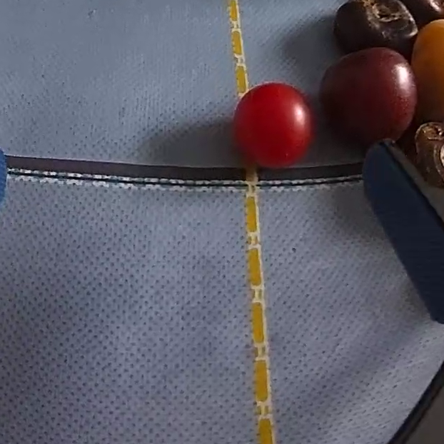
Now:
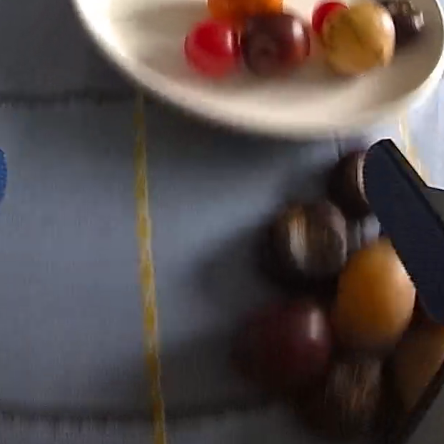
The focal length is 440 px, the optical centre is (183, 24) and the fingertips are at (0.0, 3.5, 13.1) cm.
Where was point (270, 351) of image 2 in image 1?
[359, 91]
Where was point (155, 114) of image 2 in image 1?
out of view
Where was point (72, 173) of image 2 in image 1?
out of view
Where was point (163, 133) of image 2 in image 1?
out of view
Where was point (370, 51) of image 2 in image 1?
out of view
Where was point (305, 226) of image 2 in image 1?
[378, 6]
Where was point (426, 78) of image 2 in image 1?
out of view
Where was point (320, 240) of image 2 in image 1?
[392, 16]
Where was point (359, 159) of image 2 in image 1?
out of view
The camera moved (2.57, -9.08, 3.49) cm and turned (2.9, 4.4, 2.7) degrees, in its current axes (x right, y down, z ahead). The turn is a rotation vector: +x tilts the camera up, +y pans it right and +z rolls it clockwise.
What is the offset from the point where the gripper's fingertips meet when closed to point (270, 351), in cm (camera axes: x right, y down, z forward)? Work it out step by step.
In image 1: (359, 91)
Lens distortion: too large to triangulate
Depth by eye ~ 12.2 cm
Right of the camera ~ 3.1 cm
Down from the camera ~ 11.6 cm
Offset = (right, down, depth) - fingertips = (3.1, 11.6, 12.2) - (0.0, 3.5, 13.1) = (3.1, 8.1, -0.9) cm
If I closed now, would that point be between the fingertips? no
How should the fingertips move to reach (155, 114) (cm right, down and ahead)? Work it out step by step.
In image 1: out of view, so can't triangulate
Depth by eye ~ 23.4 cm
Right of the camera = (x - centre x) * depth / focal length = (155 - 183) * 23.4 / 440 = -1.5 cm
Down from the camera = (y - centre y) * depth / focal length = (114 - 24) * 23.4 / 440 = 4.8 cm
Offset = (right, down, depth) - fingertips = (-1.5, 4.8, 23.4) - (0.0, 3.5, 13.1) = (-1.5, 1.3, 10.3) cm
If I closed now, would that point be between the fingertips? no
